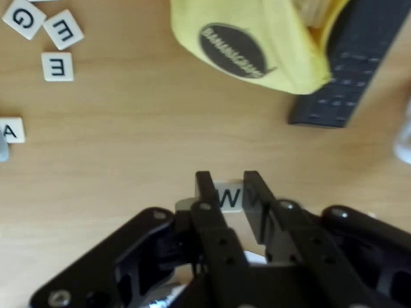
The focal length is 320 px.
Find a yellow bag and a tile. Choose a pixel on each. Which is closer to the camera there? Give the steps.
Yellow bag: pixel (278, 37), depth ≈ 18.5 cm
Tile: pixel (14, 132), depth ≈ 22.8 cm
Compare the depths: 18.5 < 22.8
Closer to the camera: yellow bag
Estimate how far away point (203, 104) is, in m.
0.245
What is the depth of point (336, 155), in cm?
29.3
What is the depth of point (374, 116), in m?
0.278
